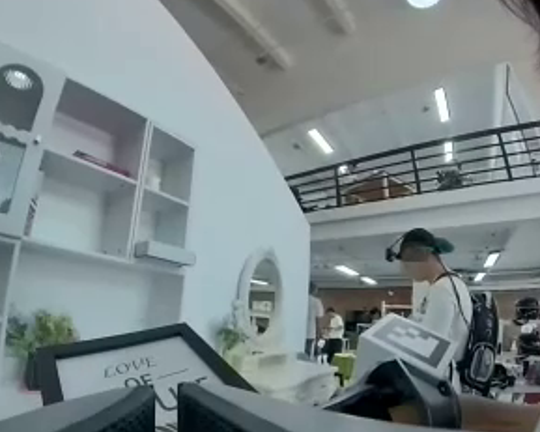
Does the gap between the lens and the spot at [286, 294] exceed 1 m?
yes
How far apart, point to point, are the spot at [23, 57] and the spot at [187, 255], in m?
About 1.032 m apart.
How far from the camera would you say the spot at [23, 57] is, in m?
The camera is 0.705 m from the spot at [23, 57].
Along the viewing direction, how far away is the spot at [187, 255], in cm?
I'd estimate 114.6 cm.
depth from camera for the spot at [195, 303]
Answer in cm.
Looks like 157.6 cm.
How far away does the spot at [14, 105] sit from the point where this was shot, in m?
The camera is 0.663 m from the spot at [14, 105].
